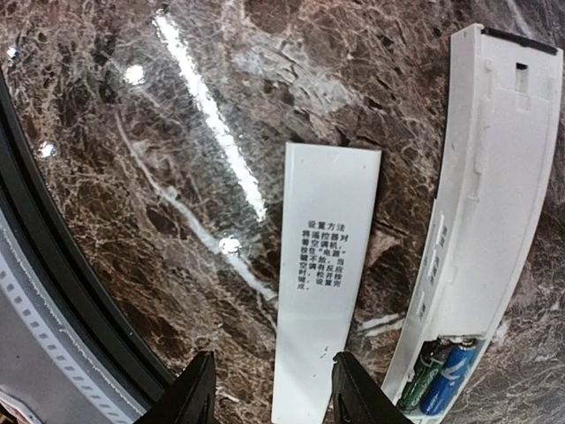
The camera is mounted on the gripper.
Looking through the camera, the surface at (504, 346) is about 10.5 centimeters away.
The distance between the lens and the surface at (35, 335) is 17.3 centimeters.
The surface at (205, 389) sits 7.9 centimeters from the camera.
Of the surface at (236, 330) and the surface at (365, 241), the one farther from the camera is the surface at (236, 330).
